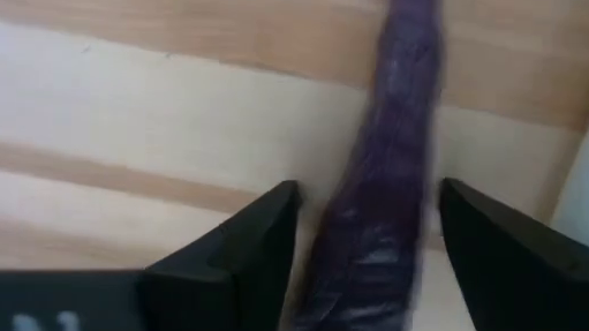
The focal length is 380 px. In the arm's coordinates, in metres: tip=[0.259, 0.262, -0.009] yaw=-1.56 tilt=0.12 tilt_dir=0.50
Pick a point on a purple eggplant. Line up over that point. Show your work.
Purple eggplant: pixel (382, 177)
Where the gripper would land: (368, 195)
Gap right in the image ≈ 0.002 m
Gap up in the image ≈ 0.011 m
Image right, in the arm's axes = (cos(yaw), sin(yaw)) = (cos(-1.56), sin(-1.56)) = (0.011, -1.000)
Image up, in the arm's axes = (-sin(yaw), cos(yaw)) = (1.000, 0.011)
Move = gap right · image right + gap up · image up = 0.002 · (0.011, -1.000) + 0.011 · (1.000, 0.011) = (0.011, -0.002) m
Target = tip + move = (0.259, 0.262) + (0.011, -0.002) = (0.270, 0.260) m
Distance to move = √(0.011² + (-0.002)²) = 0.011 m
Lined up to begin with (within 0.02 m)? 0.011 < 0.02, so yes
